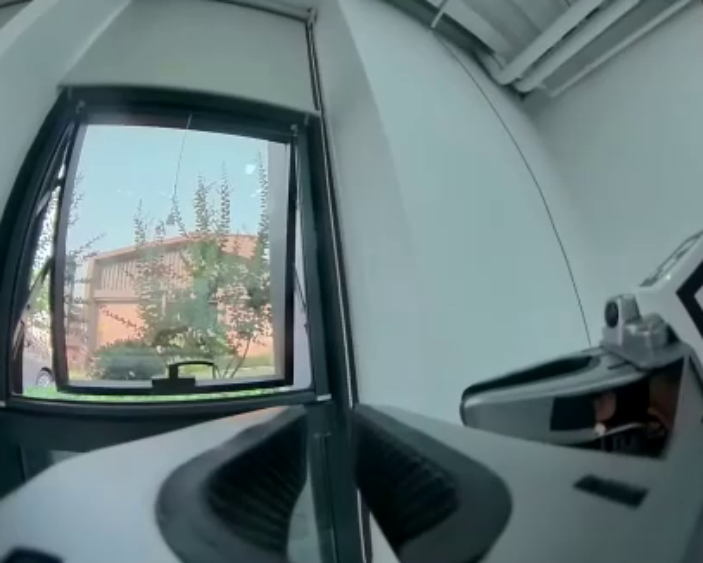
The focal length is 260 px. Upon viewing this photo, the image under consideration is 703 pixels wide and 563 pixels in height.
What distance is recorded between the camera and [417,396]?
383 mm

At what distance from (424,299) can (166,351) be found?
0.647 meters

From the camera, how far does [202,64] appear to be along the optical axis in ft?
1.775

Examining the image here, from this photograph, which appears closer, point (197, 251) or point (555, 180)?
point (197, 251)

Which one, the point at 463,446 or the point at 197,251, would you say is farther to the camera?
the point at 197,251

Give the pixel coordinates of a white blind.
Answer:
(204, 49)

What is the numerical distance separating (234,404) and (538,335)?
681 millimetres

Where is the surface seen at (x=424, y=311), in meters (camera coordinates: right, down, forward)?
(0.108, 0.045, 0.382)

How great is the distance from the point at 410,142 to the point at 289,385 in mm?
708

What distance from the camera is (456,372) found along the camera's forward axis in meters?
0.377

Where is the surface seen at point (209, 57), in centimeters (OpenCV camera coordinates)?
(-40.2, -66.8, 55.9)

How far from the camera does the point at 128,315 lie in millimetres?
538

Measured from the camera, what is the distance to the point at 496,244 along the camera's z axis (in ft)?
1.795

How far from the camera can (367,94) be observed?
50.9cm

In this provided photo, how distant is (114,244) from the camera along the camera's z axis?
0.525 meters

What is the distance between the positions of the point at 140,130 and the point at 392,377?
3.026ft

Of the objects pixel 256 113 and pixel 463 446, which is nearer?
pixel 463 446

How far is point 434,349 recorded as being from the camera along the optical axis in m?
0.365
